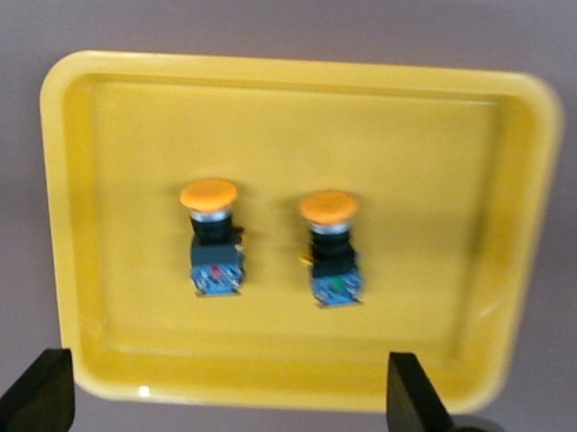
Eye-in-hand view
Quick one: fingertip distance to the orange-yellow cap near (206, 195)?
[1] 208mm
[2] 131mm
[3] 331mm
[4] 82mm
1

How far is it, along the gripper's heading, from the fingertips to the yellow tray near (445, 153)?
[1] 218mm
[2] 376mm
[3] 647mm
1

If the end effector should aim straight at the yellow tray, what in-plane move is needed?
[1] left 135mm, then up 46mm
[2] right 135mm, then up 46mm
[3] left 135mm, then down 46mm
[4] right 135mm, then down 46mm
2

